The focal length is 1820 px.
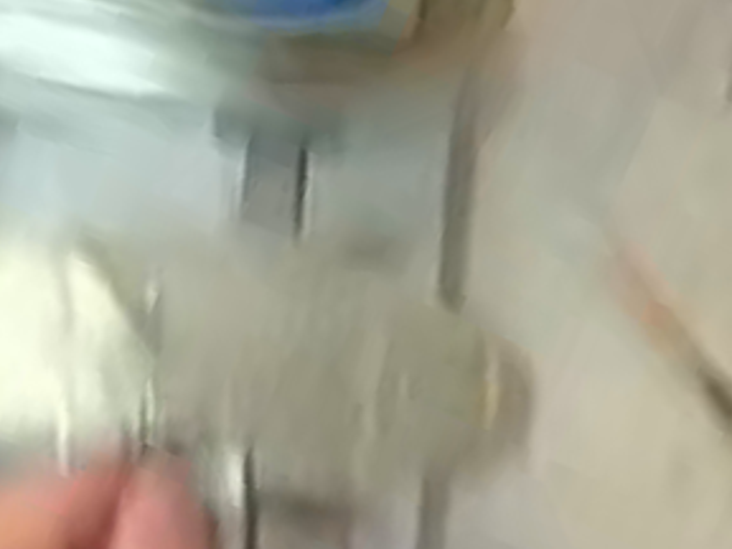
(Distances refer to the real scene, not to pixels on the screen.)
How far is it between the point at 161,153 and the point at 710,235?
0.129 meters

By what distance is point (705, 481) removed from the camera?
1.335ft

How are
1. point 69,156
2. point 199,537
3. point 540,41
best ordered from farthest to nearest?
point 540,41 → point 69,156 → point 199,537

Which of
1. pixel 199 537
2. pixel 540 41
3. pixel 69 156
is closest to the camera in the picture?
pixel 199 537

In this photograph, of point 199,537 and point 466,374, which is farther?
point 466,374

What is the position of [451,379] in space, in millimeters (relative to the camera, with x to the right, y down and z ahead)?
(18, 23, 390)

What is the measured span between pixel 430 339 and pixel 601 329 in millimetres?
47

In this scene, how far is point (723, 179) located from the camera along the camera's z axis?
0.422 metres

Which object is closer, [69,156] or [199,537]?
[199,537]

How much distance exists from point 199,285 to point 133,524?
13.3cm

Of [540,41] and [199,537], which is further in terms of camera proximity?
[540,41]

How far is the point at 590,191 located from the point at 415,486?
8.4cm

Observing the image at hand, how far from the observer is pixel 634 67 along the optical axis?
0.426 meters

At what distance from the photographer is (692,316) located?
416 mm

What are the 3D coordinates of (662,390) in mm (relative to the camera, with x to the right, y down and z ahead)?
(67, 26, 412)

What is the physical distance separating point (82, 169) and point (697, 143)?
143 mm

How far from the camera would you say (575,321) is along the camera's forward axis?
0.415m

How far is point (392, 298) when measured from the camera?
0.390m

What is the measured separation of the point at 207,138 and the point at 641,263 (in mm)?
105

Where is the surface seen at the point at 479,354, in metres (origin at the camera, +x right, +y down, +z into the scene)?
(0.024, 0.017, 0.392)

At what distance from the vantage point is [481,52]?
0.423m

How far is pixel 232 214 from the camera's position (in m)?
0.388

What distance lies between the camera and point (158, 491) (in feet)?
0.866
